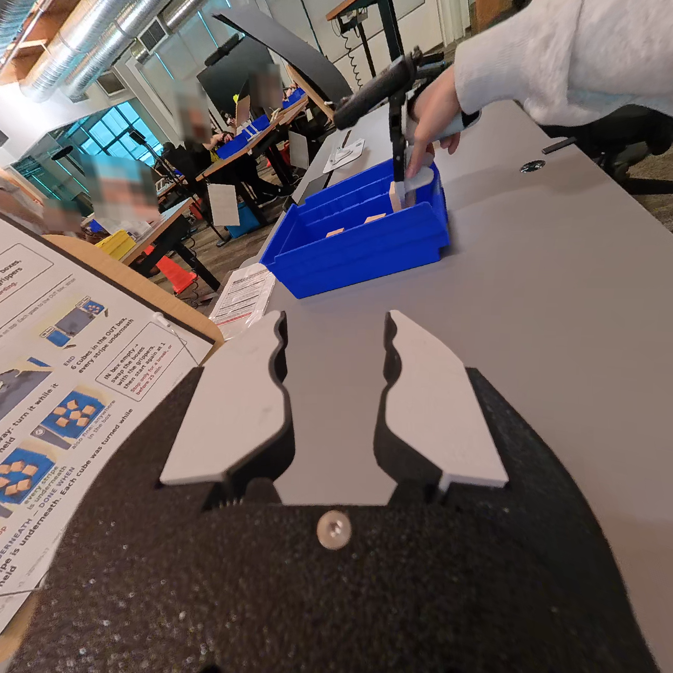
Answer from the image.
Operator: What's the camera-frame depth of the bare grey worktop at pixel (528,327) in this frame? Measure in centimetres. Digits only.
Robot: 29.5
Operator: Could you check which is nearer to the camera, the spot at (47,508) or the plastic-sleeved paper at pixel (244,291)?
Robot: spot at (47,508)
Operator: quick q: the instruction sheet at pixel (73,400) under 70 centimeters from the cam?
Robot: yes
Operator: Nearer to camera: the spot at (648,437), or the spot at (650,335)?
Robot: spot at (648,437)
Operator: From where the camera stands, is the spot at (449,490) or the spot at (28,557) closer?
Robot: spot at (449,490)
